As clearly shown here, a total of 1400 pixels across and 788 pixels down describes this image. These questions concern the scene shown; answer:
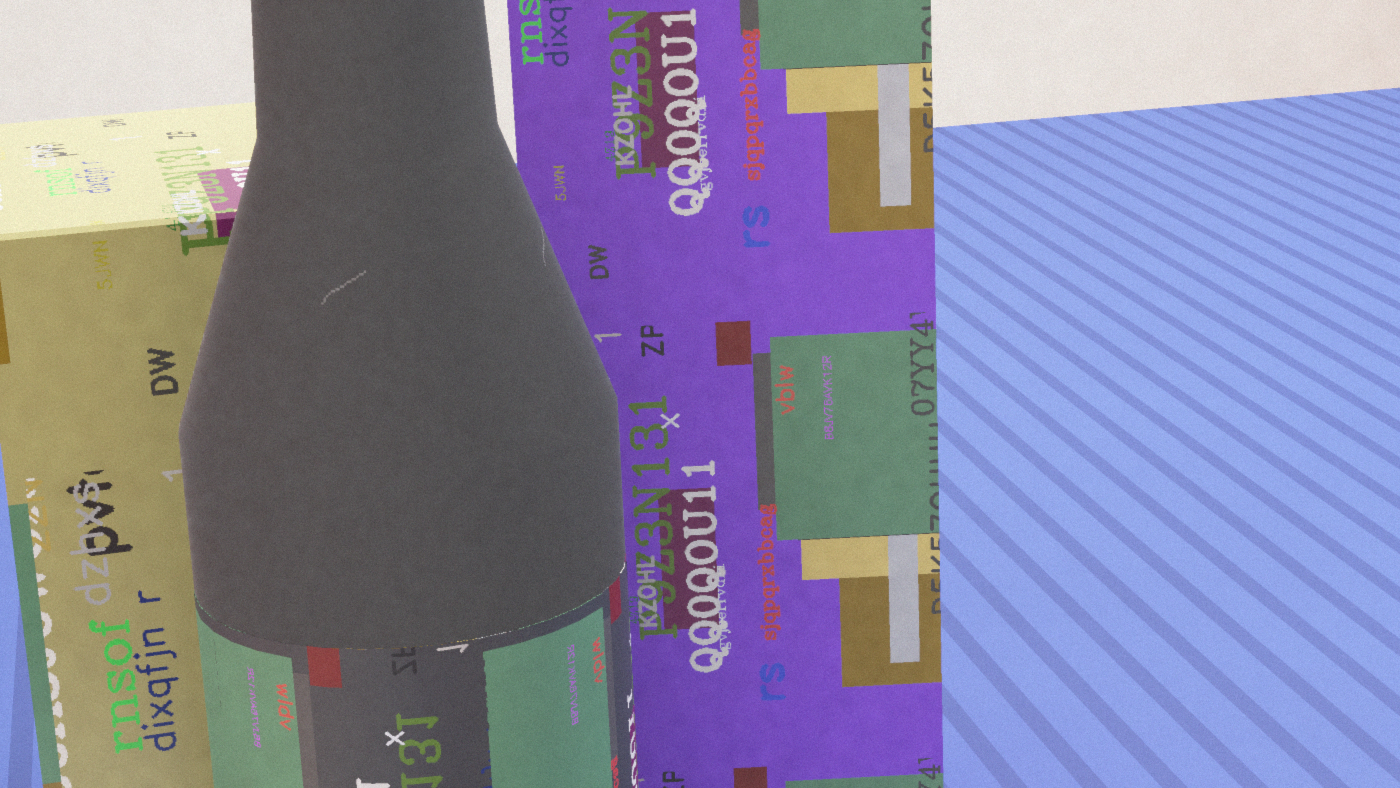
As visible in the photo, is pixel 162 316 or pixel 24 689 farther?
pixel 24 689

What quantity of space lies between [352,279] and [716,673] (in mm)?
113

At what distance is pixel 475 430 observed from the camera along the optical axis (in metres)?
0.334

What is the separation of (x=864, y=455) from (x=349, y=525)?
103 millimetres

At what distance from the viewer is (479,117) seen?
341 mm

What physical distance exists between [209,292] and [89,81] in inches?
97.93

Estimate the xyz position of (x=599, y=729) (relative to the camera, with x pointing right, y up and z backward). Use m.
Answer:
(-0.014, -0.046, -0.357)

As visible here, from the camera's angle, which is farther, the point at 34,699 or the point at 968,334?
the point at 968,334

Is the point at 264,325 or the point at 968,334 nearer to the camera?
the point at 264,325

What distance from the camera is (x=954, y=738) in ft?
1.902

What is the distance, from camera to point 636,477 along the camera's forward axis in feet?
1.337

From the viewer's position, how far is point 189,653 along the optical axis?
398mm

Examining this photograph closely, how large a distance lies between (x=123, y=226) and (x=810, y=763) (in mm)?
139

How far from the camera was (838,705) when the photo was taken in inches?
16.52

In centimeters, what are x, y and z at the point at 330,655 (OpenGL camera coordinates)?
(-4.8, -3.4, -33.9)

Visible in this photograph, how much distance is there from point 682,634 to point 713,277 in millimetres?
58

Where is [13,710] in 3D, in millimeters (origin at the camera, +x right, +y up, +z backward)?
(-162, -75, -617)

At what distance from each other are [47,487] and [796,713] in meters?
0.123

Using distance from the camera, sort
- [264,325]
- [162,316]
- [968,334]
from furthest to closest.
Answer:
[968,334], [162,316], [264,325]

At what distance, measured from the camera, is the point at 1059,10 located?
292.8 centimetres

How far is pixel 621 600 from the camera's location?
36.1 cm

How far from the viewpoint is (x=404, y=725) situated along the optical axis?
1.118 ft

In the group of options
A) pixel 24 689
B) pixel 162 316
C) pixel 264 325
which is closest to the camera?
pixel 264 325
